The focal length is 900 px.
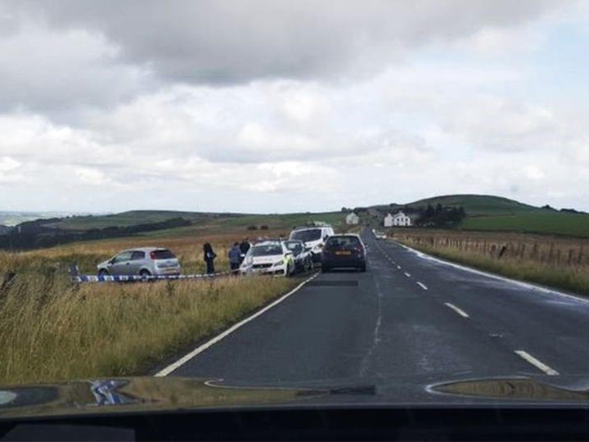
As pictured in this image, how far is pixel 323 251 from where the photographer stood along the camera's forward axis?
37203mm

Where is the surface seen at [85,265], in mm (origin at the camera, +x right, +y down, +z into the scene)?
(-11346, 2422, 48615)

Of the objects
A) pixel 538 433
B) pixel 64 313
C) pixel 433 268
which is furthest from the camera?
pixel 433 268

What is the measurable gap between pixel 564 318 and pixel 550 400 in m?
13.6

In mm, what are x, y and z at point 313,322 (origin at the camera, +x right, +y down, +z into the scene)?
(343, 1824, 16140)

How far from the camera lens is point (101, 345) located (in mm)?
11429

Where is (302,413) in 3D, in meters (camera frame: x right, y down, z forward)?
(0.03, 0.82, 3.81)

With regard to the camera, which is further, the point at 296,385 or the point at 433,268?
the point at 433,268

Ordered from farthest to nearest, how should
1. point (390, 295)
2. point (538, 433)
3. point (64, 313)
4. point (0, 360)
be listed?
point (390, 295) > point (64, 313) > point (0, 360) > point (538, 433)

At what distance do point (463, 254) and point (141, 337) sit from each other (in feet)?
135

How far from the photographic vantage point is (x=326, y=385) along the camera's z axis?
5.10m

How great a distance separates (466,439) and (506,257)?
1592 inches

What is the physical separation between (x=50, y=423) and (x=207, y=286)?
60.1 feet

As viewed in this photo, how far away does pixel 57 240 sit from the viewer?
26.2 m

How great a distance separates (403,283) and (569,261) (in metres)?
8.63

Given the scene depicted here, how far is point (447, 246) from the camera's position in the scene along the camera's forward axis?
68214 millimetres

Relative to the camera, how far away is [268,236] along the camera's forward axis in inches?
2947

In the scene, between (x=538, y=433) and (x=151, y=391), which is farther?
(x=151, y=391)

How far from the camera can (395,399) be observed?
411 cm

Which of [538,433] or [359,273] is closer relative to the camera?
[538,433]

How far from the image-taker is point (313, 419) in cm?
377

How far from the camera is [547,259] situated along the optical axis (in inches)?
1504

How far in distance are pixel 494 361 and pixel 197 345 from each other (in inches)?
166
